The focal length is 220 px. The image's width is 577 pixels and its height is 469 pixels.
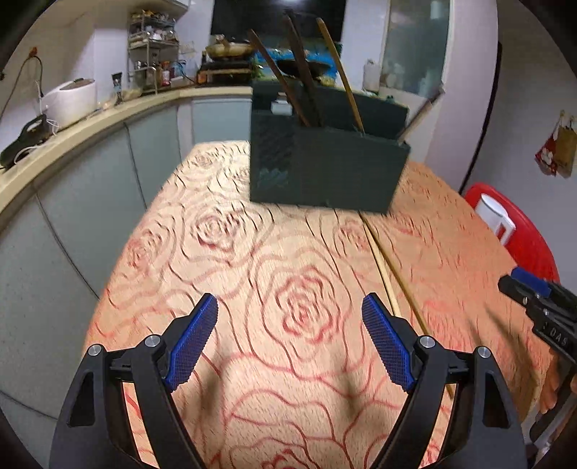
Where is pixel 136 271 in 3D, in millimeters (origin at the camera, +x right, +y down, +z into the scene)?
(-161, 34, 194)

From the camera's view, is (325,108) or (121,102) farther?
(121,102)

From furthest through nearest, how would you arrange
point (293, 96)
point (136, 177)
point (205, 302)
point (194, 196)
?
point (136, 177) > point (194, 196) > point (293, 96) > point (205, 302)

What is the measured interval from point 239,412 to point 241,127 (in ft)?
3.73

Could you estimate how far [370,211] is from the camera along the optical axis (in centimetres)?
31.3

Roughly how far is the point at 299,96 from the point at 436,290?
268 millimetres

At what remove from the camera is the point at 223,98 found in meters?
0.90

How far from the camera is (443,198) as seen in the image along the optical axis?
403mm

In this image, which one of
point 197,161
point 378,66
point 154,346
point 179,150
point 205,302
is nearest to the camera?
point 154,346

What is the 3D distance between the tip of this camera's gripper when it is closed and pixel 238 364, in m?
0.07

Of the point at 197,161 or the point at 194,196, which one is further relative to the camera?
the point at 197,161

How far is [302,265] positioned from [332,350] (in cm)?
9.4

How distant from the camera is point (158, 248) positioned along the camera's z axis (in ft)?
0.73

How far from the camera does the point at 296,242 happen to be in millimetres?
253

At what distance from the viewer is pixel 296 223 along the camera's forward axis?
0.28m

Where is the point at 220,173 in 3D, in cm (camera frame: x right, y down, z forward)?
(-11.9, -11.6, 36.8)

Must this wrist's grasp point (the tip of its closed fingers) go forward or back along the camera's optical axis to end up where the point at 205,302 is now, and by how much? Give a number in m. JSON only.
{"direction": "back", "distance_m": 0.026}

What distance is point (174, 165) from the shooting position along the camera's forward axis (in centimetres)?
101.7

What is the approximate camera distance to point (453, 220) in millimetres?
339

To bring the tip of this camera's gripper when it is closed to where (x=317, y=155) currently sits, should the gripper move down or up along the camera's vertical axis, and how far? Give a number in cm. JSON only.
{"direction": "up", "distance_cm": 13.6}

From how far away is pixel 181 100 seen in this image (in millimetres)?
871

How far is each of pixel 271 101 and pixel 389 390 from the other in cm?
30.2

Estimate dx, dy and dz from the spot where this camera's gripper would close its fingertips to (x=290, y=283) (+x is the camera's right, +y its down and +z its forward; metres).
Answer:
(0.003, 0.007, 0.078)

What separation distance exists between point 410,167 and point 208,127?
3.155 feet

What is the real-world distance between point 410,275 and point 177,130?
3.964ft

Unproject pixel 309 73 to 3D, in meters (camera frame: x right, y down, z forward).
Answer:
(0.022, -0.170, 0.181)

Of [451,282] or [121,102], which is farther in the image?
[121,102]
